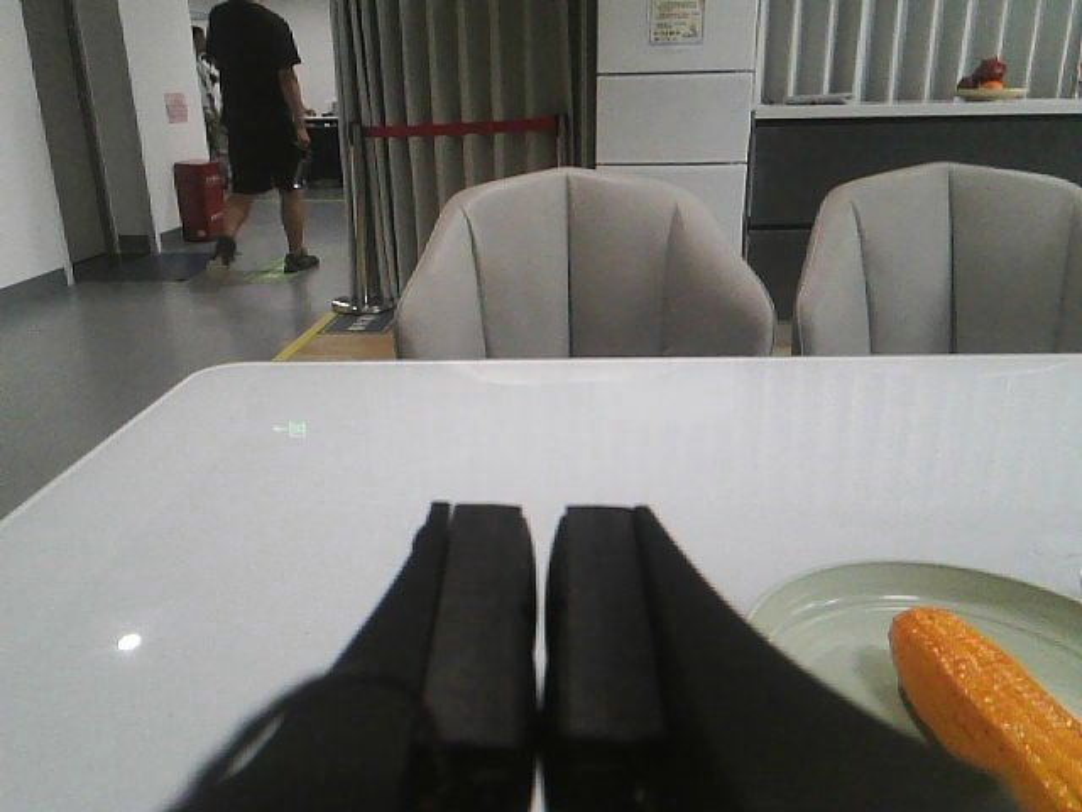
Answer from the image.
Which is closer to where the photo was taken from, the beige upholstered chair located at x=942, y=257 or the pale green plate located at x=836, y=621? pale green plate
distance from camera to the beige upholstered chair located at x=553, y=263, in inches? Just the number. 45.5
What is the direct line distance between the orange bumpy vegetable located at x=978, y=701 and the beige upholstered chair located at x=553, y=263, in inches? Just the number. 35.0
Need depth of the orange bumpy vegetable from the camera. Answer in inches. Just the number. 12.7
